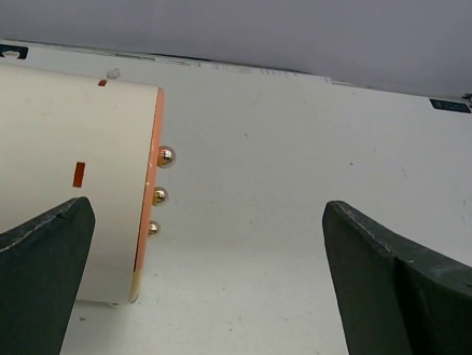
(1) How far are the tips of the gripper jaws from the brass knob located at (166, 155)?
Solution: 27.3 centimeters
